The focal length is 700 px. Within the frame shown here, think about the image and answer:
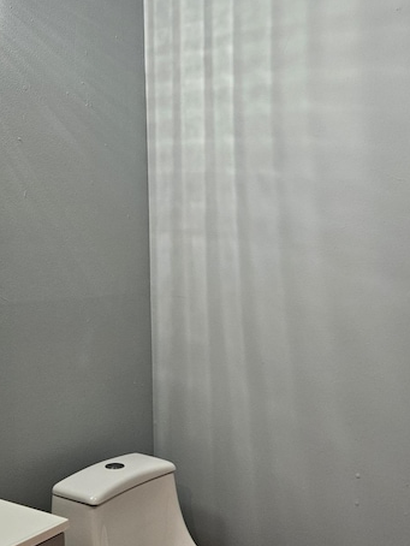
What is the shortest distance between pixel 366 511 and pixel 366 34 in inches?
50.5

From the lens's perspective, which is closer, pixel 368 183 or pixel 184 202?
pixel 368 183

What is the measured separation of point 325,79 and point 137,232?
0.74 meters

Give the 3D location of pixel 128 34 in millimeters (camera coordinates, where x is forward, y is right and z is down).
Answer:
(2207, -234, -718)

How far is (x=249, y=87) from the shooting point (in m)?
2.08

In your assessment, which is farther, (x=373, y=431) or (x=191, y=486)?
(x=191, y=486)

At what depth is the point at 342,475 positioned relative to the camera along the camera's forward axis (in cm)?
193

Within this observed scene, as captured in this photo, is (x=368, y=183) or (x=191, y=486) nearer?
(x=368, y=183)

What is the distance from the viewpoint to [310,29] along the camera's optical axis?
77.1 inches

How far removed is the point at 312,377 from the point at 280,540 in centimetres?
53

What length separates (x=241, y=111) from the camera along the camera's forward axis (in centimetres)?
210

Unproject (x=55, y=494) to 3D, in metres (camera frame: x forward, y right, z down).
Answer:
(1.81, -0.40, 0.59)

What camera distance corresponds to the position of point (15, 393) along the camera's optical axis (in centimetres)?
182

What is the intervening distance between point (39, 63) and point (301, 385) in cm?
113

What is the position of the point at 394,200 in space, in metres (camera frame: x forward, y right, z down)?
(1.84, 0.49, -0.19)

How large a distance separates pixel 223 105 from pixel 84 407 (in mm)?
986

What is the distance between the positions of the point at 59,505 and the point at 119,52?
1.33 m

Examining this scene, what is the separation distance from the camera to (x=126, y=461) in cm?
199

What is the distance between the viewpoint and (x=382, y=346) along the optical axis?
1.86m

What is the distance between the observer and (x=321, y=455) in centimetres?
197

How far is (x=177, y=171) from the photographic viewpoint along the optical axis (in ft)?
7.34
